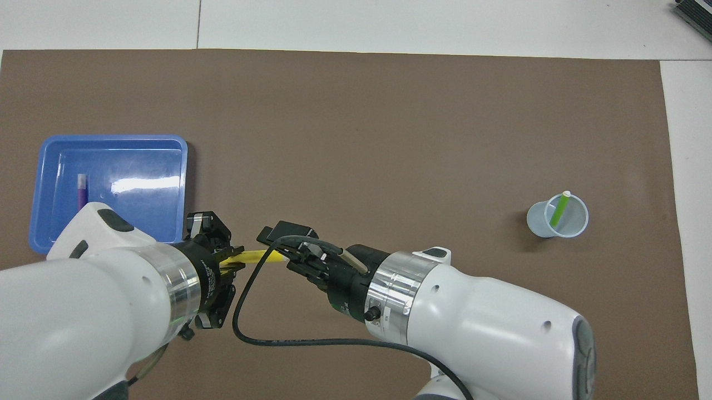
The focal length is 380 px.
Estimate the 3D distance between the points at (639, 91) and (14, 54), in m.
1.526
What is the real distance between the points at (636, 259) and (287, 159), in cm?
83.0
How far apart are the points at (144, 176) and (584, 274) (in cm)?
102.9
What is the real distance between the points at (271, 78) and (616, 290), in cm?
94.0
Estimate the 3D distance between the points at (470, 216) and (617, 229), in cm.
34.4
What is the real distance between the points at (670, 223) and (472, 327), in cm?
87.5
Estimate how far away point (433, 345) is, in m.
0.317
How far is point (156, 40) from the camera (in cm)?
93.5
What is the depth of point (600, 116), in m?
0.925
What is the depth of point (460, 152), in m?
0.897
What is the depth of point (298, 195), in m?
0.884
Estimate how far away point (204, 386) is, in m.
0.817
